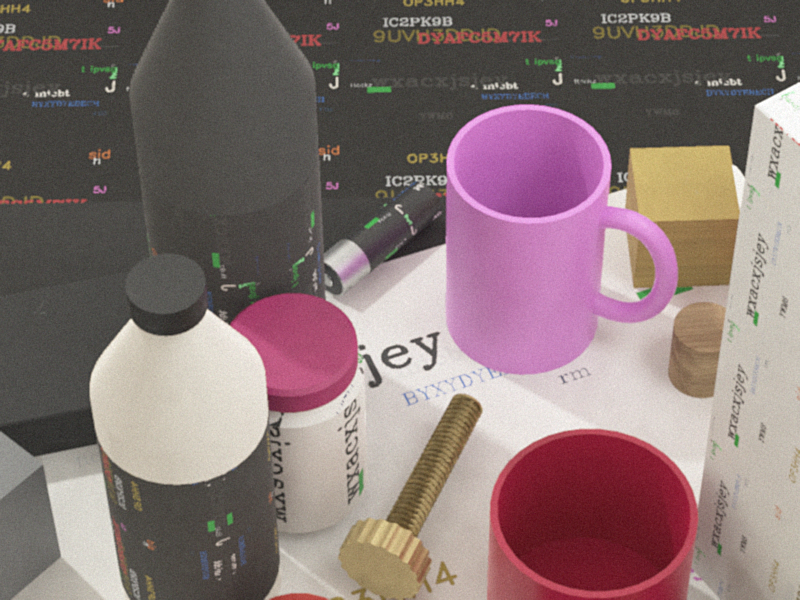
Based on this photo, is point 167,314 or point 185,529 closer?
point 167,314

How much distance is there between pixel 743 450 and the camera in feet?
3.214

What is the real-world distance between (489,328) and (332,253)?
0.091 m

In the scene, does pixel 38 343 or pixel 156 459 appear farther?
pixel 38 343

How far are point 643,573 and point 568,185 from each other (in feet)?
0.616

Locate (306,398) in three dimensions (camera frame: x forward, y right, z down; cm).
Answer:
(101.1, -3.9, 4.1)

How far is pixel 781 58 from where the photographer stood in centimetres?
252.5

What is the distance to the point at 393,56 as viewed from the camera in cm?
253.2

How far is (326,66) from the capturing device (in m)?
2.523

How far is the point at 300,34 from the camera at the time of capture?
2554 mm

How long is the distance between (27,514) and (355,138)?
1444 mm

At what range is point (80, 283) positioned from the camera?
45.07 inches

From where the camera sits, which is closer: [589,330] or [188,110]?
[188,110]

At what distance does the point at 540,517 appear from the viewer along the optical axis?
105.8 centimetres

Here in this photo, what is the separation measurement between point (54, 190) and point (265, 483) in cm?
145.8

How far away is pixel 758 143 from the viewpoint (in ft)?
2.841

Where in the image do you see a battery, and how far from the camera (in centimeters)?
(379, 237), 117.3 centimeters

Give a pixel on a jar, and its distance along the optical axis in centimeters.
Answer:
(311, 407), 101.6 centimeters

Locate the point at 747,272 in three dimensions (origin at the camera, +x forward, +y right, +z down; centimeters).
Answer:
(91.3, 12.9, -1.0)
